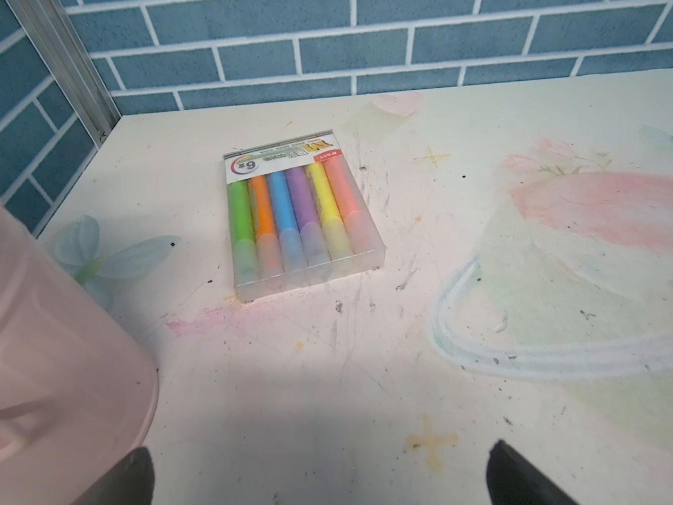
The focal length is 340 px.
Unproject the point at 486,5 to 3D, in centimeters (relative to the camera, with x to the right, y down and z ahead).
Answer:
(14.8, -23.0, 34.9)

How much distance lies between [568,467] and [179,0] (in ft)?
1.530

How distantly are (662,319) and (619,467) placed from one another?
0.088 m

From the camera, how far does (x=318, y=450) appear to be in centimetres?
16.4

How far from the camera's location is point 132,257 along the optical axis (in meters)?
0.252

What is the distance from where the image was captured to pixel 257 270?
21.8cm

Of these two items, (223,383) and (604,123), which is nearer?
(223,383)

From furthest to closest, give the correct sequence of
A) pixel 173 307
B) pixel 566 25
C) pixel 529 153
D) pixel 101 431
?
1. pixel 566 25
2. pixel 529 153
3. pixel 173 307
4. pixel 101 431

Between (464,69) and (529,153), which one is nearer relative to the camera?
(529,153)

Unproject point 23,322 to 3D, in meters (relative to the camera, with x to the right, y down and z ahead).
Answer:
(-0.106, 0.022, 0.109)

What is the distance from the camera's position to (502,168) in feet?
0.945

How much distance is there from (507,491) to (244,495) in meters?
0.121

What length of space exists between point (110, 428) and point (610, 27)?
528 millimetres

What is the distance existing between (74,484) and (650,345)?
288mm

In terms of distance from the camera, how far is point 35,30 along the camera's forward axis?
1.086ft

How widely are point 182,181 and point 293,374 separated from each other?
21.5cm

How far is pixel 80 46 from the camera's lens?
0.369 m

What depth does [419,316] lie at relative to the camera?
0.679ft

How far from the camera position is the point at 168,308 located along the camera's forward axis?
220 mm

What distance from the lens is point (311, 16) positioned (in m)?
0.356

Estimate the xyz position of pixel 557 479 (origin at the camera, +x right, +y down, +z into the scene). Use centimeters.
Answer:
(9.8, 9.4, 15.3)

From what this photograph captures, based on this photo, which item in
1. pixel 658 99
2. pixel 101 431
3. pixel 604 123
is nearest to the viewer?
pixel 101 431

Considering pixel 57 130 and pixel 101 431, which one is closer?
pixel 101 431
